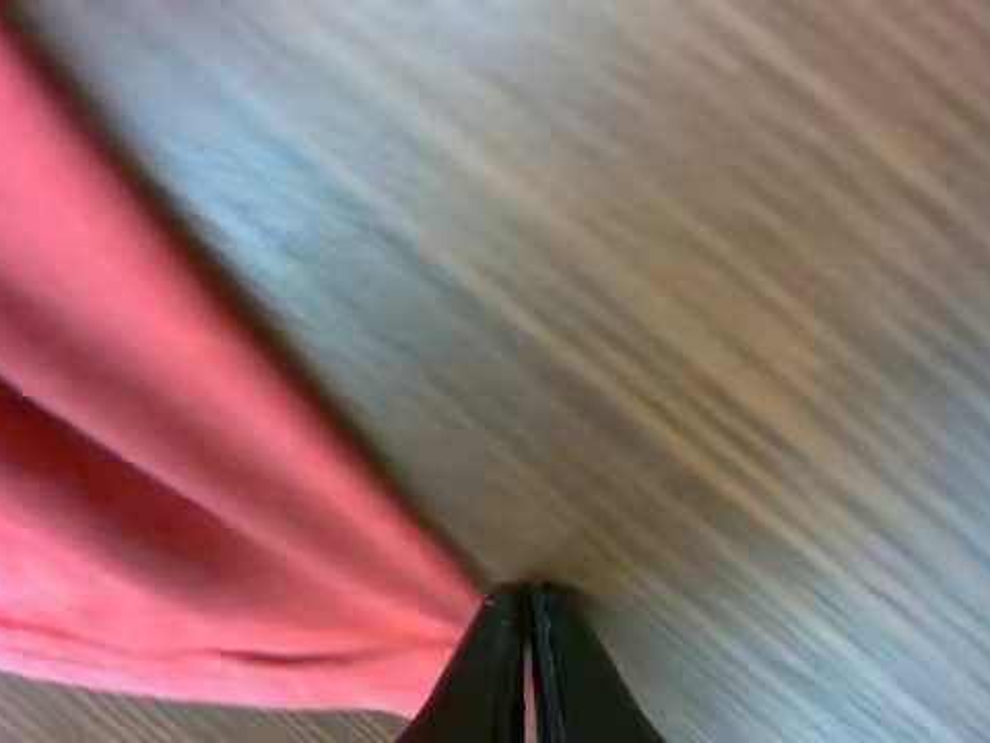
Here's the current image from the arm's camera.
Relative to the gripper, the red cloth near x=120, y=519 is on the left.
